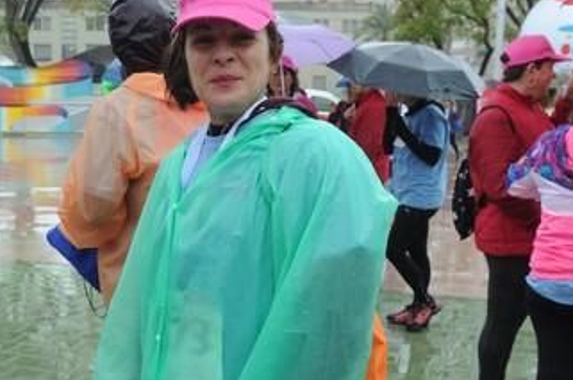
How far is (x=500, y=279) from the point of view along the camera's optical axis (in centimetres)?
429

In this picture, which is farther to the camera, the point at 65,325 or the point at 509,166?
the point at 65,325

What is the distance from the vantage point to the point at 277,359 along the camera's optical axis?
1.55 meters

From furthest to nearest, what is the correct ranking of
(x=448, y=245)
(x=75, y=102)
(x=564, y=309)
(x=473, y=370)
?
1. (x=75, y=102)
2. (x=448, y=245)
3. (x=473, y=370)
4. (x=564, y=309)

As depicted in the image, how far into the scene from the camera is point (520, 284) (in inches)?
168

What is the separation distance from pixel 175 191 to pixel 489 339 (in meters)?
2.90

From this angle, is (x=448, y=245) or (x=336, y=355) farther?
(x=448, y=245)

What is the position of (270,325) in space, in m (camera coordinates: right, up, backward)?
(-0.03, -0.25, -1.57)

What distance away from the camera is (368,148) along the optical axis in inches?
255

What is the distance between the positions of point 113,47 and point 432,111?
387 cm

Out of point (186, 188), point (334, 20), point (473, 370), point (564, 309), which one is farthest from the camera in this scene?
point (334, 20)

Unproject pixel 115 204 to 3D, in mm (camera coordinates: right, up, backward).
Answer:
(-534, -44, -2667)

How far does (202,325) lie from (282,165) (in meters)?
0.35

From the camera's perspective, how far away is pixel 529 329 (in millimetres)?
6251

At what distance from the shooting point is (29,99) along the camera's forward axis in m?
27.0

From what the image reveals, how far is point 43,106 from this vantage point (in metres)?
27.1

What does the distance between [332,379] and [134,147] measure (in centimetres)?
130

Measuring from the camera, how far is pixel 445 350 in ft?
18.7

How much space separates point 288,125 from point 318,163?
142 millimetres

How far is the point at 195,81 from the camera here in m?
1.92

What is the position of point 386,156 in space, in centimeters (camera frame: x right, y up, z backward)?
(76, 25, -677)

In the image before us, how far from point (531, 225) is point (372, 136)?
2.42 meters
